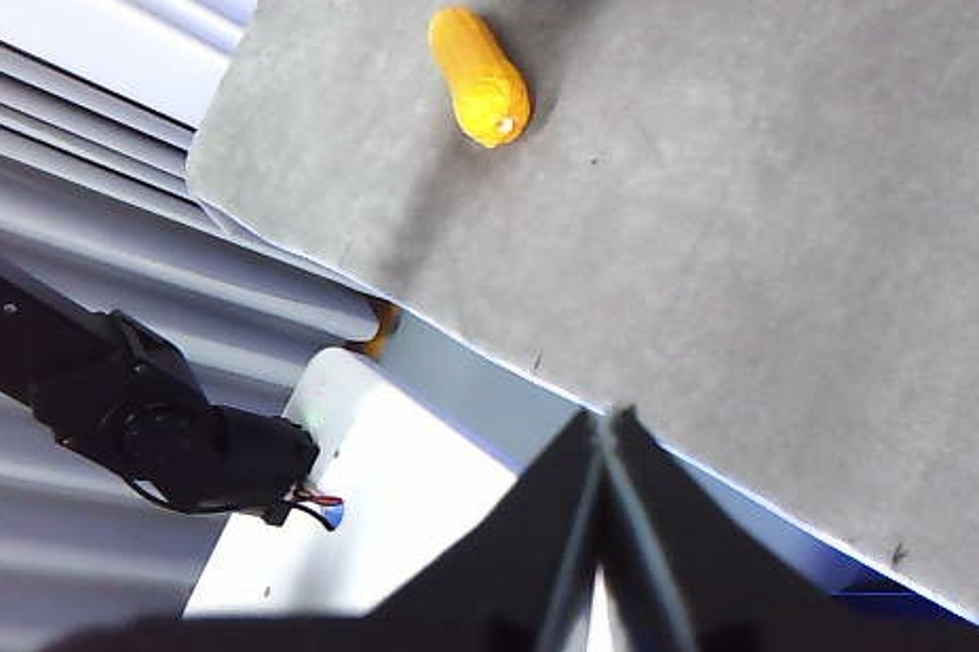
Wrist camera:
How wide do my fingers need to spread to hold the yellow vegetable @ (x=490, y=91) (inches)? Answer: 1.6in
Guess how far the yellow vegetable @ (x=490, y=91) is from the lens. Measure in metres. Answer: 0.558m
